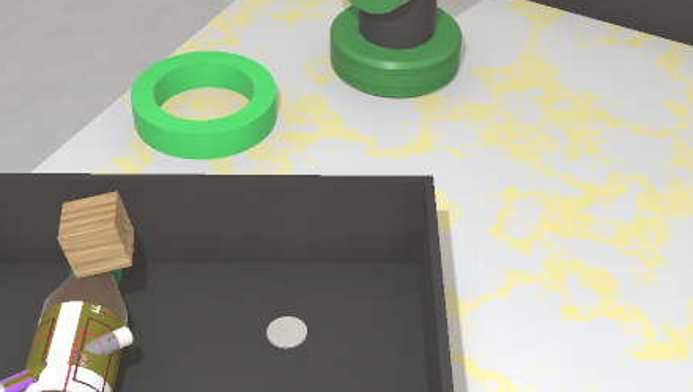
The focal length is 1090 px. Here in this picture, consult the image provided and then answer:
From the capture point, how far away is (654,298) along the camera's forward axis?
0.713 metres

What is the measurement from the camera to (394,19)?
33.66 inches

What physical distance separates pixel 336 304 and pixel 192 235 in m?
0.103

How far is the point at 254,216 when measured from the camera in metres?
0.705

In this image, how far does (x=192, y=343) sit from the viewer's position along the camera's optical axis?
0.680m

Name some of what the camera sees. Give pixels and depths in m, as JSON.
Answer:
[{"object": "bottle", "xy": [68, 361], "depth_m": 0.607}, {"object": "coin", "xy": [287, 332], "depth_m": 0.684}]

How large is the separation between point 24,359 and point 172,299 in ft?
0.309

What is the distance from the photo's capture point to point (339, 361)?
669mm

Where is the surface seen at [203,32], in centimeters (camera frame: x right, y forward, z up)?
(-12.2, 95.1, 14.1)

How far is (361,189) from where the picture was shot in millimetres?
691

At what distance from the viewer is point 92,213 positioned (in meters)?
0.651

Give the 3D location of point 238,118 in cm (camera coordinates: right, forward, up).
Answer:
(-8.0, 81.8, 5.7)

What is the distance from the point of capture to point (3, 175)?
0.688m
